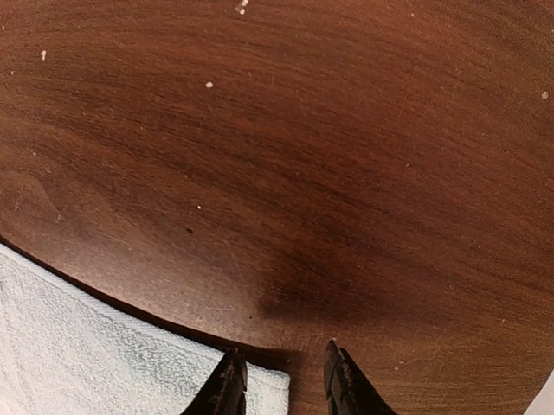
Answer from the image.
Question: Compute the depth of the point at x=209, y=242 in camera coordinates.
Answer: Close to 10.9 centimeters.

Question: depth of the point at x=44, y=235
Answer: Estimated at 11.8 centimeters.

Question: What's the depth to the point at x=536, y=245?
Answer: About 9.6 centimeters from the camera.

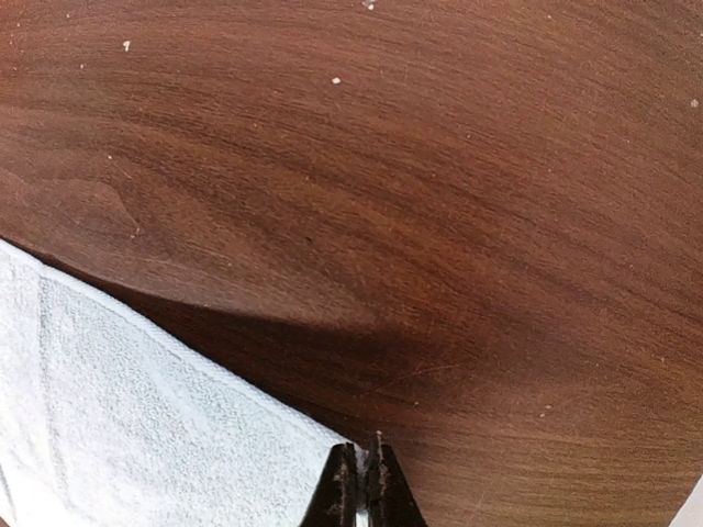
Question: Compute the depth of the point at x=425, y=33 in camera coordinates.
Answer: Close to 11.3 centimeters.

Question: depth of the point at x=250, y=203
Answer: Estimated at 12.6 centimeters.

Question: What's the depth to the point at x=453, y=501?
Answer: About 12.4 centimeters from the camera.

